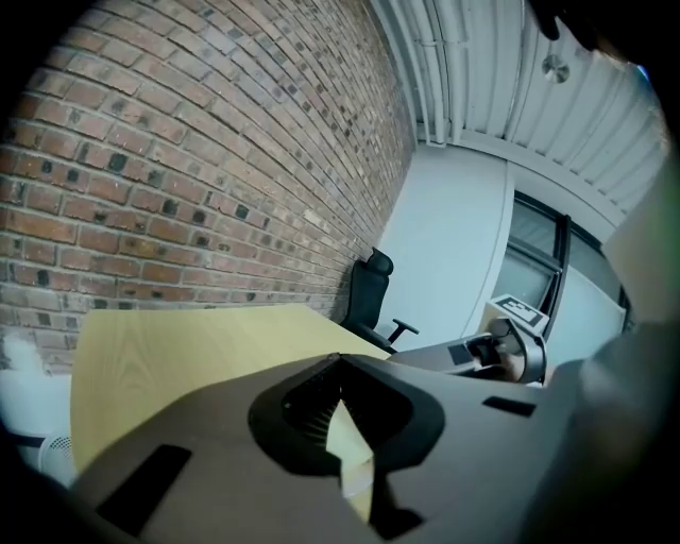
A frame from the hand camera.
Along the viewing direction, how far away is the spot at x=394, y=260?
151.0 centimetres
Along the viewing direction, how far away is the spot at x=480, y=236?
118.1 centimetres
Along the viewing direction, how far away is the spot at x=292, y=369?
8.3 centimetres
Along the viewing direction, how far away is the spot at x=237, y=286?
54.0 centimetres
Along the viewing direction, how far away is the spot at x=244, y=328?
31.2 centimetres
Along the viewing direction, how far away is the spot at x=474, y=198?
123.3 centimetres
